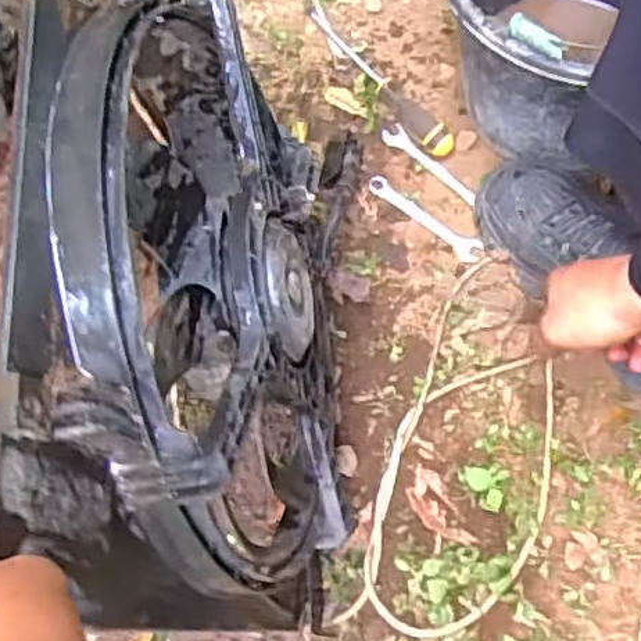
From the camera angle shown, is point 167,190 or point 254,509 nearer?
point 167,190

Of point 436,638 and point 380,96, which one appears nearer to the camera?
point 436,638

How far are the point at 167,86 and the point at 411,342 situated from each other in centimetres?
35.7

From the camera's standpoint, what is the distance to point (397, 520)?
0.725 meters

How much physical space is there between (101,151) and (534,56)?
39.2 cm

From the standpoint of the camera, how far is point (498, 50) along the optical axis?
65.4cm

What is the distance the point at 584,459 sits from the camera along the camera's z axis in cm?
71.8

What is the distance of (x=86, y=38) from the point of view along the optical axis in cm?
44.1

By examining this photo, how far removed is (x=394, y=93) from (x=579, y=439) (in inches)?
16.07

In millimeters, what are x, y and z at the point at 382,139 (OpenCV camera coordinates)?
(65, -190, 857)

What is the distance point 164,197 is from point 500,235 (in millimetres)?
396

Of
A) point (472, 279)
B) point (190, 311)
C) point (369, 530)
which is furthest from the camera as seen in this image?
point (472, 279)

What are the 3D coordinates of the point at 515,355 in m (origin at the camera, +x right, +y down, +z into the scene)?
(0.186, 0.034, 0.763)

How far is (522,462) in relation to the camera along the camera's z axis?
72.5 centimetres

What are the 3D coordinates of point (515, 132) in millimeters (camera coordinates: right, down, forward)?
(188, -181, 781)

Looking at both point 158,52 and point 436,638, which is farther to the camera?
point 436,638

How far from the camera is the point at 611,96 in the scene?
24.06 inches

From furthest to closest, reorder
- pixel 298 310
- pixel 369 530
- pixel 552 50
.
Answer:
pixel 369 530
pixel 552 50
pixel 298 310

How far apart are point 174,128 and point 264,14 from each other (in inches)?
17.27

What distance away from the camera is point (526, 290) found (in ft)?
2.602

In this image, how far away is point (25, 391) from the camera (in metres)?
0.350

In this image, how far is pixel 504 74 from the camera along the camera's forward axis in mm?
705

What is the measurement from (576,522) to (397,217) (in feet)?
1.141
